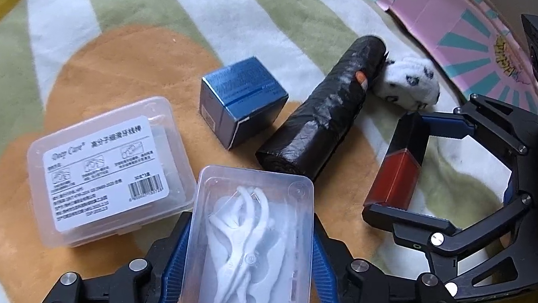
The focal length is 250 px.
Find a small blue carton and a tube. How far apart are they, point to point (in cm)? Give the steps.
Small blue carton: pixel (242, 98), depth ~ 12.5 cm
Tube: pixel (396, 162), depth ~ 13.6 cm
Difference in the image plane ~ 10.1 cm
Depth difference = 13.6 - 12.5 = 1.1 cm
Total distance = sqrt(difference in the image plane**2 + depth difference**2) = sqrt(10.1**2 + 1.1**2) = 10.2 cm
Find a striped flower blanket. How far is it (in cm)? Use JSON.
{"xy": [97, 15], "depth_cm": 15.2}
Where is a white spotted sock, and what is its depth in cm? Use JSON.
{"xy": [410, 87], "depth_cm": 16.3}
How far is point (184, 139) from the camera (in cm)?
14.3
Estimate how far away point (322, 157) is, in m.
0.13
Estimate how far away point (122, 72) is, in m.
0.15
